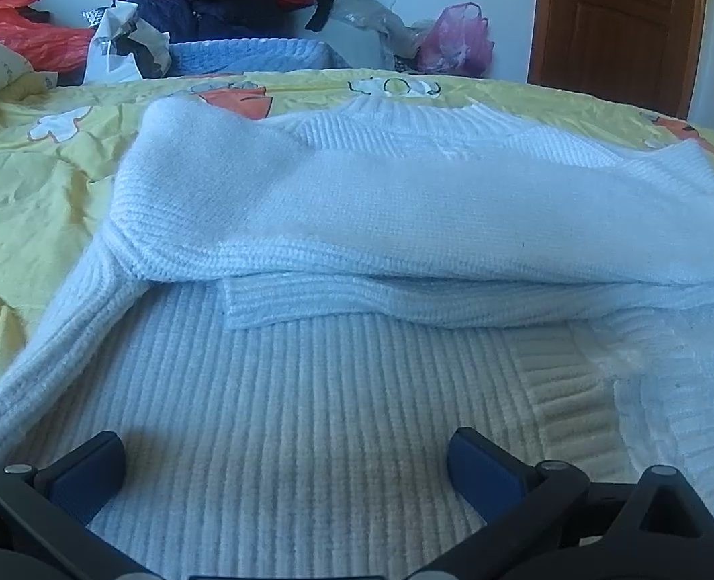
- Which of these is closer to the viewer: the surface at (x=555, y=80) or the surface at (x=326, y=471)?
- The surface at (x=326, y=471).
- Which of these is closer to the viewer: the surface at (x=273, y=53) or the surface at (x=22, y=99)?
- The surface at (x=22, y=99).
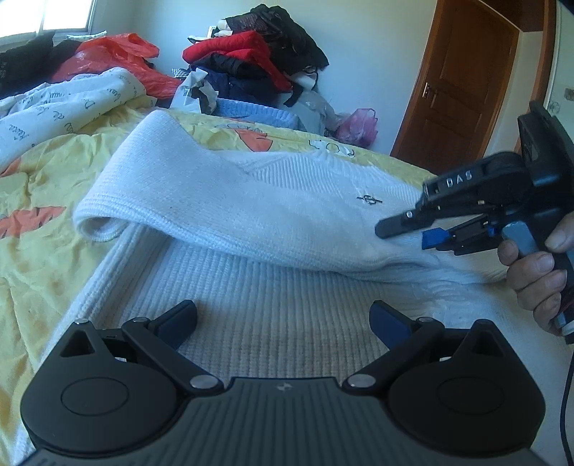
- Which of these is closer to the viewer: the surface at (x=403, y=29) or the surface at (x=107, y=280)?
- The surface at (x=107, y=280).
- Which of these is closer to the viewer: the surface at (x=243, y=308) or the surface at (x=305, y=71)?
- The surface at (x=243, y=308).
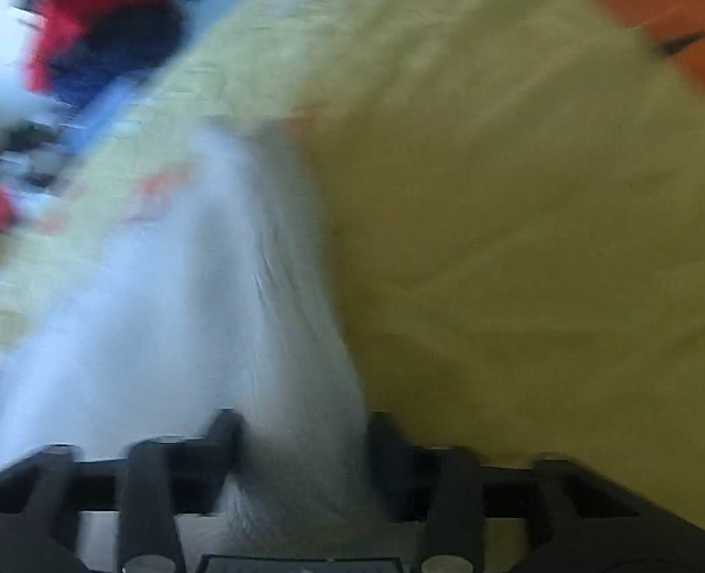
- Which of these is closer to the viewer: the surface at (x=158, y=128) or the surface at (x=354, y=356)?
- The surface at (x=354, y=356).
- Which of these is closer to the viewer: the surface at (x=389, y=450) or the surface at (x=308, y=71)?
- The surface at (x=389, y=450).
